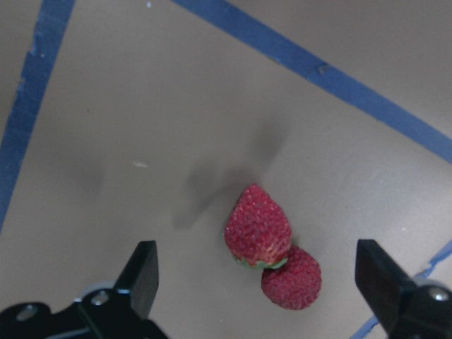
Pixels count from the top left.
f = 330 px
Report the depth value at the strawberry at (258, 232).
Around 15 cm.
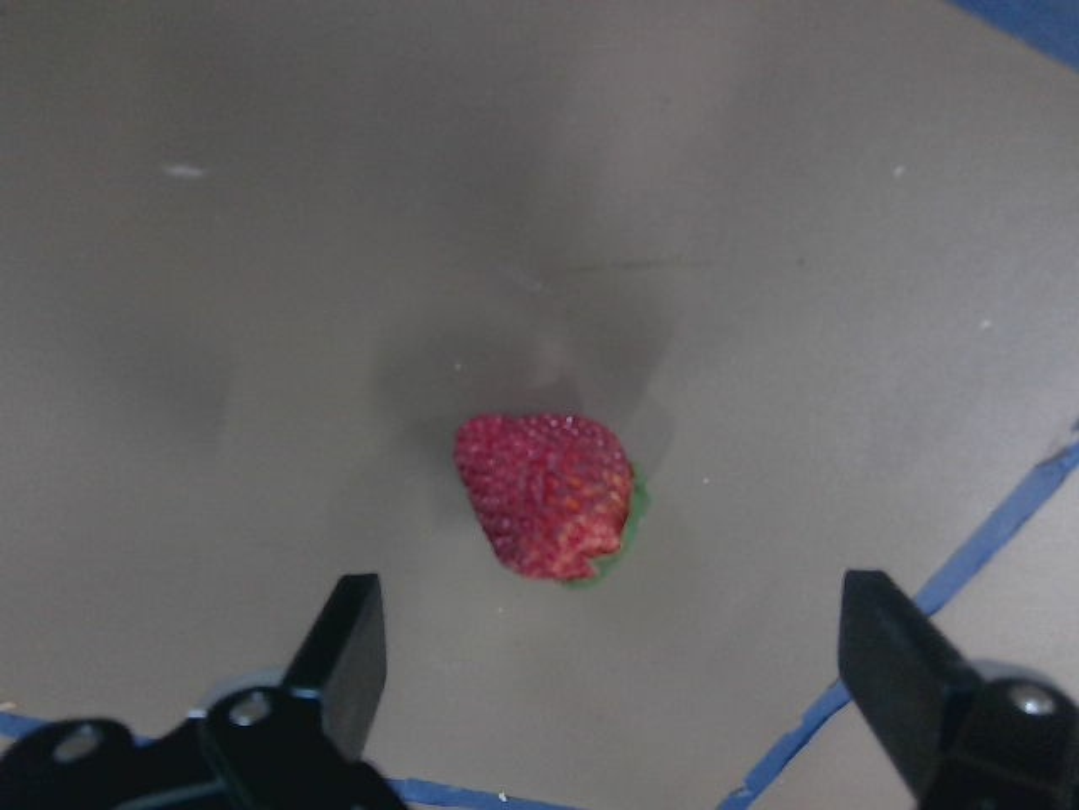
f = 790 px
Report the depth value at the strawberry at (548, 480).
Around 15 cm.
